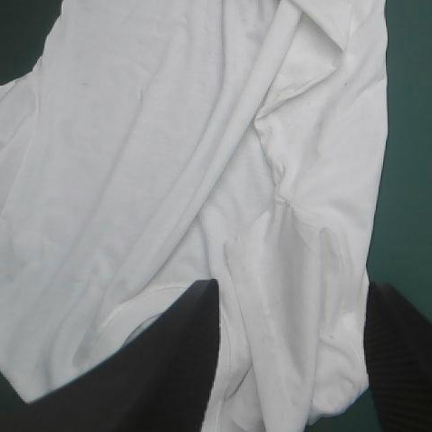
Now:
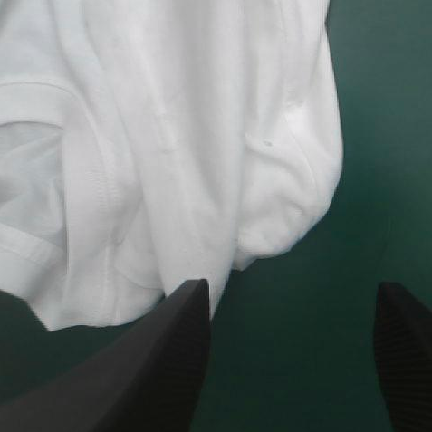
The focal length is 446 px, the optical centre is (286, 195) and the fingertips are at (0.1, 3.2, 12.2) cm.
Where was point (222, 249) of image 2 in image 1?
[303, 406]
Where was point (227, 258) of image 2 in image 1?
[305, 413]
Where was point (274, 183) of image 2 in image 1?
[335, 363]
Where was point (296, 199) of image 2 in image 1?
[349, 376]
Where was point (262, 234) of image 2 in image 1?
[326, 398]
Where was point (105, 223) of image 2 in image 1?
[222, 384]
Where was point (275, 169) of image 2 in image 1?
[336, 354]
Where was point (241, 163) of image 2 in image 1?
[316, 350]
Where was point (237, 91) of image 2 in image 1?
[314, 303]
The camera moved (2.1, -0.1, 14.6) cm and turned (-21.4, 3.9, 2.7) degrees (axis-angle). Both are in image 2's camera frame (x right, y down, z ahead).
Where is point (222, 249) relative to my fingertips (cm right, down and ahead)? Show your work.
Match in image 1: (303, 406)
Lens distortion: small
Corrected for the turn = (303, 406) rotated by (21.4, -3.9, -2.7) degrees = (277, 225)
Shift in x = 277 - 222 = 55 px
Pixels from centre = 277 - 286 = -9 px
Depth = (focal length · move right - pixels from centre · move ahead) / shift = (446 · 2.1 - (-9) · 14.6) / 55 = (936.6 - (-131.4)) / 55 = 1068 / 55 = 19.4 cm
Right of the camera = (x - centre x) · depth / focal length = (222 - 286) · 19.4 / 446 = -2.8 cm
Down from the camera = (y - centre y) · depth / focal length = (249 - 195) · 19.4 / 446 = 2.3 cm
Offset = (right, down, depth) - fingertips = (-2.8, 2.3, 19.4) - (0.1, 3.2, 12.2) = (-2.9, -0.9, 7.2) cm
Between the fingers? no
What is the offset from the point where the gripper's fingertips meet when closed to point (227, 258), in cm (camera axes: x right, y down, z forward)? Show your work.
Match in image 1: (305, 413)
Lens distortion: small
Corrected for the turn = (305, 413) rotated by (21.4, -3.9, -2.7) degrees = (279, 231)
Shift in x = 279 - 227 = 52 px
Pixels from centre = 279 - 286 = -7 px
Depth = (focal length · move right - pixels from centre · move ahead) / shift = (446 · 2.1 - (-7) · 14.6) / 52 = (936.6 - (-102.2)) / 52 = 1038.8 / 52 = 20.0 cm
Right of the camera = (x - centre x) · depth / focal length = (227 - 286) · 20.0 / 446 = -2.6 cm
Down from the camera = (y - centre y) · depth / focal length = (258 - 195) · 20.0 / 446 = 2.8 cm
Offset = (right, down, depth) - fingertips = (-2.6, 2.8, 20.0) - (0.1, 3.2, 12.2) = (-2.7, -0.4, 7.8) cm
Between the fingers? no
